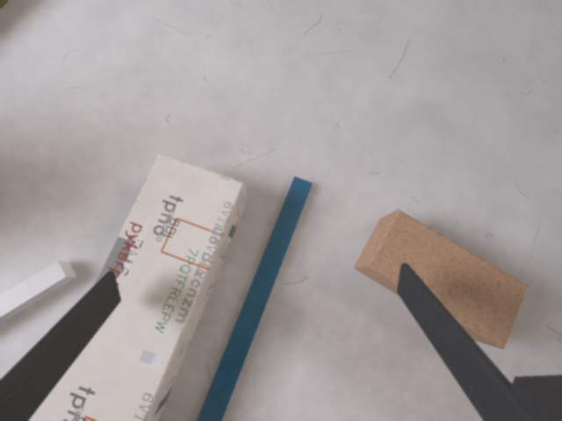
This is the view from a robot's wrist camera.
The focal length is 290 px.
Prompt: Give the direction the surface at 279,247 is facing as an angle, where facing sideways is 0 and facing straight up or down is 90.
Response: 90 deg

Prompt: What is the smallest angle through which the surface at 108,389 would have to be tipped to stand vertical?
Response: 90 deg

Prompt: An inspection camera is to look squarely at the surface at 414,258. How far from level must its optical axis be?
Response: 90 deg

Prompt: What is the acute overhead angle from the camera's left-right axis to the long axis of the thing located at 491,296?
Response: 32 deg

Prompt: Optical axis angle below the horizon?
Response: 77 deg

